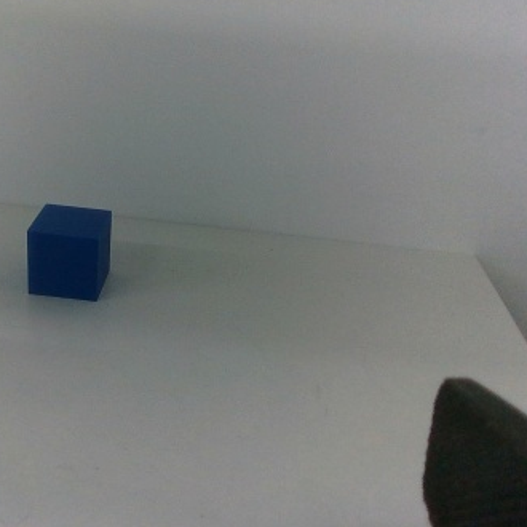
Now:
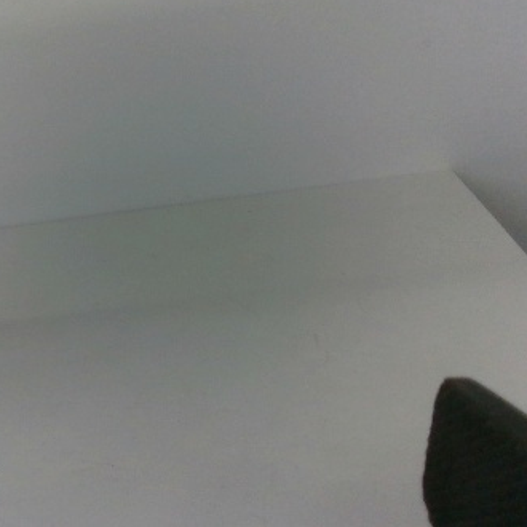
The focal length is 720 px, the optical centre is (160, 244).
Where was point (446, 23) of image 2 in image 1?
[504, 112]
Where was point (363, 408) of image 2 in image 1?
[355, 467]
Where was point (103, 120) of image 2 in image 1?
[150, 126]
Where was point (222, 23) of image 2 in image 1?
[290, 60]
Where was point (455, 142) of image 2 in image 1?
[485, 229]
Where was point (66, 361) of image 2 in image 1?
[69, 352]
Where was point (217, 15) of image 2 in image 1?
[287, 52]
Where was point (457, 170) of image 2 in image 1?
[480, 256]
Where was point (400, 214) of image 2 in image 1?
[418, 286]
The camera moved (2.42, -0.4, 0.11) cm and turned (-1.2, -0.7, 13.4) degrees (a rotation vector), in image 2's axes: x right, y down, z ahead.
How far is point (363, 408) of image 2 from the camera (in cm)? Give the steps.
Same point in image 1: (355, 467)
Lens distortion: small
With the camera's turn undone = (355, 467) rotated by (1.2, 0.7, -13.4) degrees = (408, 399)
Shift in x = 408 - 363 = 45 px
Pixels from centre = 408 - 160 = 248 px
Depth = (focal length · move right - pixels from centre · move ahead) / shift = (720 · 2.42 - 248 · 0.11) / 45 = (1742.4 - 27.28) / 45 = 1715.12 / 45 = 38.1 cm
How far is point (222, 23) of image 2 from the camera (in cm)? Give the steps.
Same point in image 1: (290, 60)
Lens distortion: small
With the camera's turn undone = (290, 60) rotated by (1.2, 0.7, -13.4) degrees = (251, 17)
Shift in x = 251 - 222 = 29 px
Pixels from centre = 251 - 160 = 91 px
Depth = (focal length · move right - pixels from centre · move ahead) / shift = (720 · 2.42 - 91 · 0.11) / 29 = (1742.4 - 10.01) / 29 = 1732.39 / 29 = 59.7 cm
